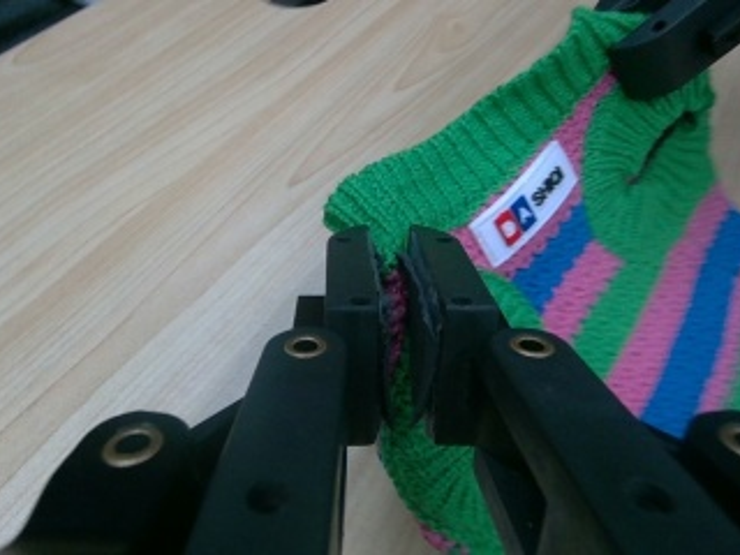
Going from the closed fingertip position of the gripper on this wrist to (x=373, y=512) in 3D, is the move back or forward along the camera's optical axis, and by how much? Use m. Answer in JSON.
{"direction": "forward", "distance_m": 0.027}

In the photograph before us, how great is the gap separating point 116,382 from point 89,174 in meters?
0.100

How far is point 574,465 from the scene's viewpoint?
54 mm

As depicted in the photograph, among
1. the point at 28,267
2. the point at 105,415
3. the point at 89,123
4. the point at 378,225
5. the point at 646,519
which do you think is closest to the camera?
the point at 646,519

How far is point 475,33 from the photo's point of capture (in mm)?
266

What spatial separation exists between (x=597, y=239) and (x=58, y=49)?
277mm

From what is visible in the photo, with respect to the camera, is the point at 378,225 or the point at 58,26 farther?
the point at 58,26

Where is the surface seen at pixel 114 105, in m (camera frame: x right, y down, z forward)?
(-0.122, -0.082, 0.234)

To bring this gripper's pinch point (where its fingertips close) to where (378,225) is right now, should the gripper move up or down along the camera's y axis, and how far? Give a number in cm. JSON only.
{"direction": "up", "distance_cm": 1.9}

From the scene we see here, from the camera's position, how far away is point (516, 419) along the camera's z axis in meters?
0.066

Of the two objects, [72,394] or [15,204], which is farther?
[15,204]

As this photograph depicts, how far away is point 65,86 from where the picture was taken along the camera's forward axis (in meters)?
0.241

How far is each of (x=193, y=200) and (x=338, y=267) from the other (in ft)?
0.435

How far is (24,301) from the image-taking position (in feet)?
0.577

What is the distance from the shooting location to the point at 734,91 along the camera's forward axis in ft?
0.797

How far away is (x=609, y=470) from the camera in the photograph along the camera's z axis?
0.053 metres

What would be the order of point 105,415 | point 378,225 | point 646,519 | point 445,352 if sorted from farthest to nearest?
1. point 105,415
2. point 378,225
3. point 445,352
4. point 646,519

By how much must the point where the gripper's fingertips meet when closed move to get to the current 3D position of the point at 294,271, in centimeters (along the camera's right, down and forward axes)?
(-3.4, -1.0, 7.0)

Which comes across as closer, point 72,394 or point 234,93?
point 72,394

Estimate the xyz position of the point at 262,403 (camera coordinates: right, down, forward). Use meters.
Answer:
(-0.014, 0.016, 0.063)

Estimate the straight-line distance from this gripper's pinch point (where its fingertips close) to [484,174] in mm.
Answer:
42

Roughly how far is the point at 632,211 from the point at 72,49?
0.278m

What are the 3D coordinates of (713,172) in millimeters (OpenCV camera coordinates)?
(133, -41, 197)

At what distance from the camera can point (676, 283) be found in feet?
0.581

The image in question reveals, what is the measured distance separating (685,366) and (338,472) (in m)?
0.149

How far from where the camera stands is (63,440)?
0.150 meters

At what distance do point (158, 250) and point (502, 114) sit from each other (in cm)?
13.2
